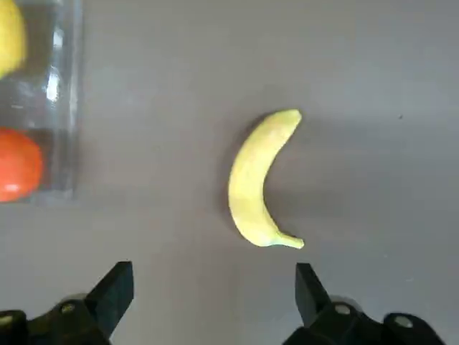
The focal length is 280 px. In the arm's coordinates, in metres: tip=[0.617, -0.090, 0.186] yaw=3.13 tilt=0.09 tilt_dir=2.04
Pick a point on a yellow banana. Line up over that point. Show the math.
Yellow banana: pixel (258, 184)
Where the gripper would land: (220, 187)
Offset right in the picture ≈ 0.044 m
Offset up in the picture ≈ 0.009 m
Picture right, in the arm's axes = (cos(yaw), sin(yaw)) = (cos(3.13), sin(3.13)) = (-1.000, 0.012)
Picture up, in the arm's axes = (-sin(yaw), cos(yaw)) = (-0.012, -1.000)
Move = offset right × picture right + offset up × picture up = 0.044 × (-1.000, 0.012) + 0.009 × (-0.012, -1.000) = (-0.044, -0.008) m
Goal = tip + move = (0.617, -0.090) + (-0.044, -0.008) = (0.573, -0.098) m
Length of the move = √((-0.044)² + (-0.008)²) = 0.045 m
Already lined up (within 0.02 m)? 0.045 ≥ 0.02, so no
